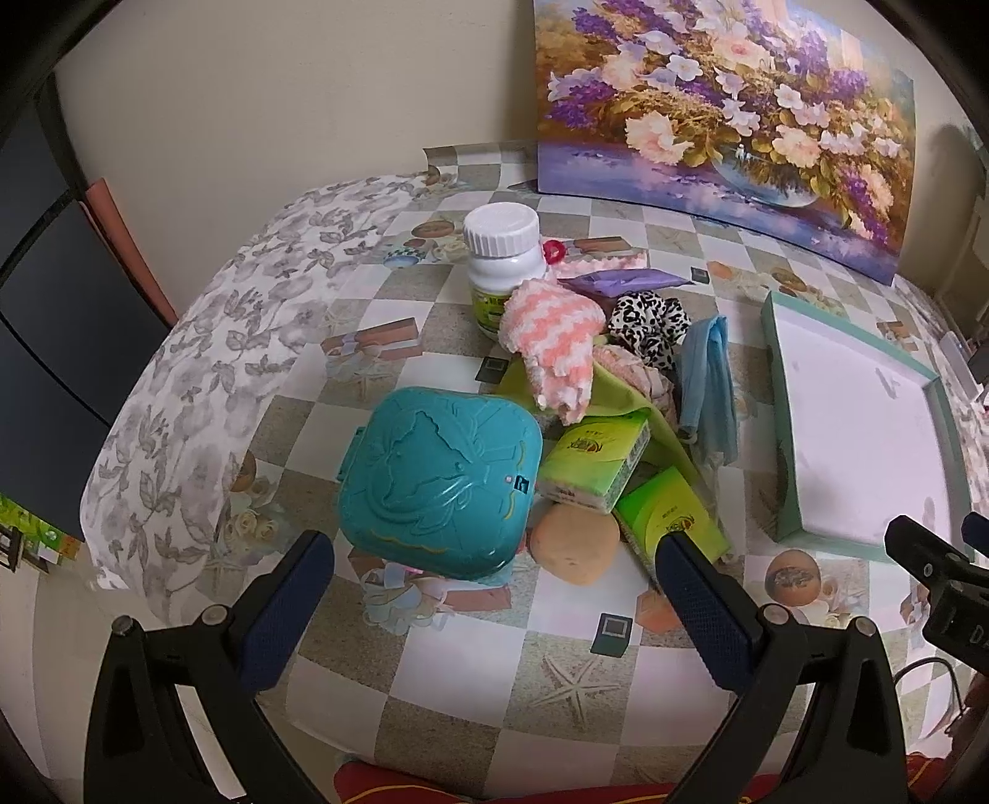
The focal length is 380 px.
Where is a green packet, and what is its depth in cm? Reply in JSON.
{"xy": [588, 467], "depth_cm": 19.9}
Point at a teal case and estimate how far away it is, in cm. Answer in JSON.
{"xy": [437, 478], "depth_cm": 15.0}
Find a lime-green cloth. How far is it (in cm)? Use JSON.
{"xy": [612, 397], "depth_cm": 21.4}
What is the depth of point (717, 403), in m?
0.202
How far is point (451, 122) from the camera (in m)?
0.464
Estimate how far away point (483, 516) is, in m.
0.143
